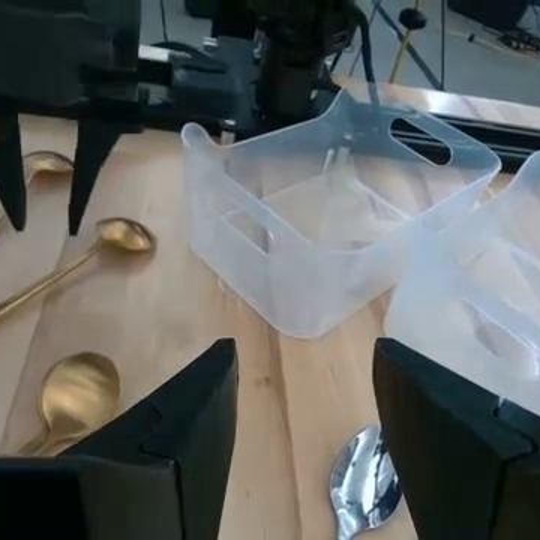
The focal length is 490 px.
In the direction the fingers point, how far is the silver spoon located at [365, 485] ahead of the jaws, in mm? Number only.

84

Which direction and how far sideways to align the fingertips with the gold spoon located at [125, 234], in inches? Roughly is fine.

left: 4

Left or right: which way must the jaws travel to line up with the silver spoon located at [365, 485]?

right

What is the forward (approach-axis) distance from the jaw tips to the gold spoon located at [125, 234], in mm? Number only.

213

